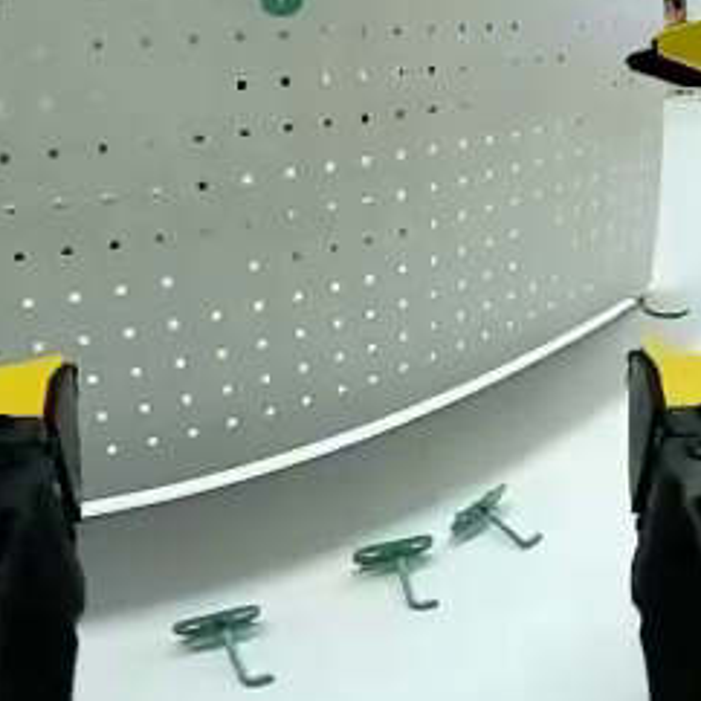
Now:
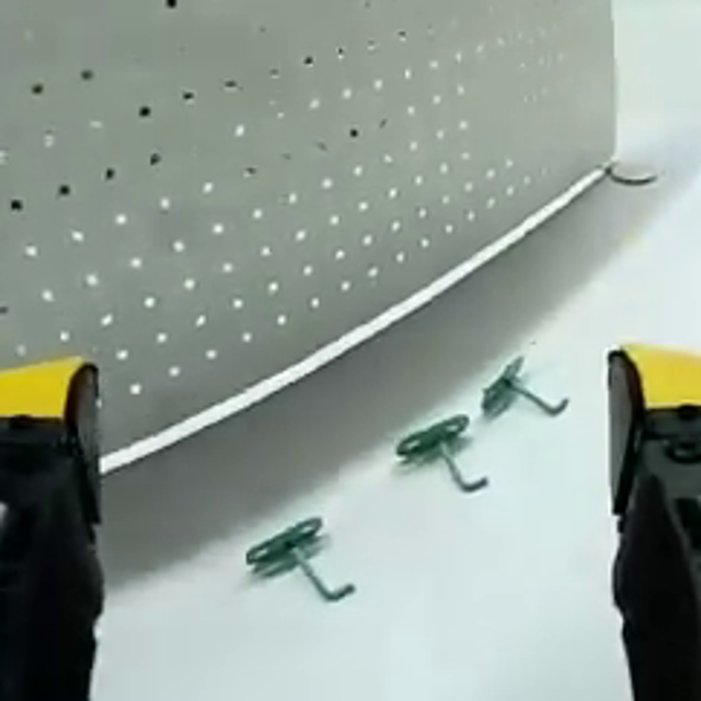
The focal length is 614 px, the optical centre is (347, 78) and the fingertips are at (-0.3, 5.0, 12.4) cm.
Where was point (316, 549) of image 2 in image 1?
[249, 635]
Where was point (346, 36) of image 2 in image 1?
[373, 141]
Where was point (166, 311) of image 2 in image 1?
[152, 383]
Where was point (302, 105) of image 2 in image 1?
[319, 206]
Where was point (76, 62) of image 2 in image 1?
[95, 134]
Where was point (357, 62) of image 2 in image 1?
[382, 168]
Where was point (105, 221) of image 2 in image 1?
[105, 288]
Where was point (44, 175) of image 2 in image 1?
[51, 235]
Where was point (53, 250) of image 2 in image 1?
[49, 306]
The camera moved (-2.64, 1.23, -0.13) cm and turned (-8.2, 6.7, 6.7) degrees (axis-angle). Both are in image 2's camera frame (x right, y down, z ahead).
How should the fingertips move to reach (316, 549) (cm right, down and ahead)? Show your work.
Same point in image 1: (249, 635)
Lens distortion: large, but it has little effect on this depth
With the camera's turn undone = (249, 635) rotated by (8.2, -6.7, -6.7) degrees = (244, 511)
Disparity in x = 244 − 316 = -72 px
Pixels from centre = 244 − 347 = -103 px
Depth = (focal length × move right − pixels from centre × move ahead) / disparity = (614 × (-2.64) − (-103) × (-0.13)) / (-72) = (-1620.96 − 13.39) / (-72) = -1634.35 / (-72) = 22.7 cm
Right of the camera ≈ -1.5 cm
Down from the camera ≈ 22.3 cm
Offset = (right, down, depth) − fingertips = (-1.5, 22.3, 22.7) − (-0.3, 5.0, 12.4) = (-1.2, 17.3, 10.3) cm
Between the fingers? no
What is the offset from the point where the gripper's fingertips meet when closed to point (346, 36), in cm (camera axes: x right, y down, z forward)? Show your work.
Same point in image 1: (373, 141)
Lens distortion: small
With the camera's turn undone = (373, 141) rotated by (8.2, -6.7, -6.7) degrees = (303, 54)
Disparity in x = 303 − 346 = -43 px
Pixels from centre = 303 − 347 = -44 px
Depth = (focal length × move right − pixels from centre × move ahead) / disparity = (614 × (-2.64) − (-44) × (-0.13)) / (-43) = (-1620.96 − 5.72) / (-43) = -1626.68 / (-43) = 37.8 cm
Right of the camera = (x − centre x) × depth / focal length = (346 − 347) × 37.8 / 614 = -0.1 cm
Down from the camera = (y − centre y) × depth / focal length = (36 − 78) × 37.8 / 614 = -2.6 cm
Offset = (right, down, depth) − fingertips = (-0.1, -2.6, 37.8) − (-0.3, 5.0, 12.4) = (0.2, -7.6, 25.4) cm
Between the fingers? no
